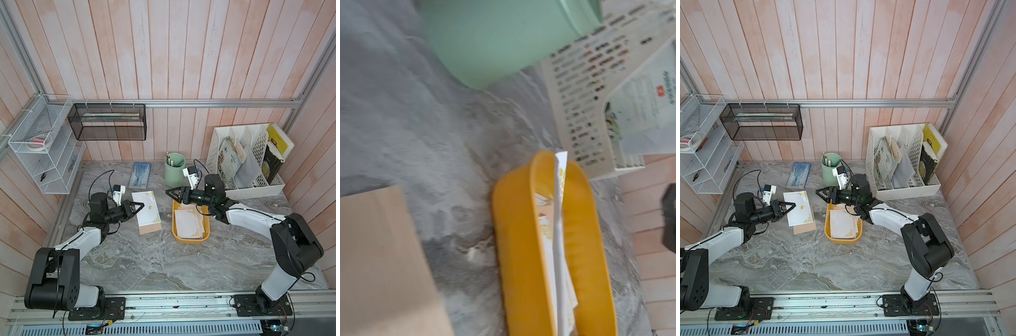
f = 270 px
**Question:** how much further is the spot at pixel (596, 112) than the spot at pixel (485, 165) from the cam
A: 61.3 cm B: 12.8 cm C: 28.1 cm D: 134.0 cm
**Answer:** B

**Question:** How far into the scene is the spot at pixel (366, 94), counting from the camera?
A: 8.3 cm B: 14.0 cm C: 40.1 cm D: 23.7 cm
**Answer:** D

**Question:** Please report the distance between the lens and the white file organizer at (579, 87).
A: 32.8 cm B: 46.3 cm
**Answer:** B

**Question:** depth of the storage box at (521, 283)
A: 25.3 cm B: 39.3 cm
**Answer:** A

